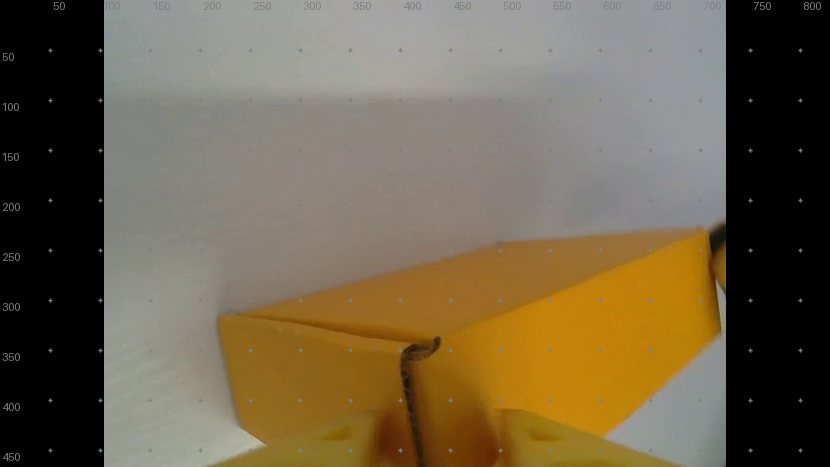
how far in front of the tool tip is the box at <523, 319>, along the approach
2.1 cm
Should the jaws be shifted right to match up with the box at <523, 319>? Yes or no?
Yes
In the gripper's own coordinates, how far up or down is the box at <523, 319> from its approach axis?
1.3 cm up
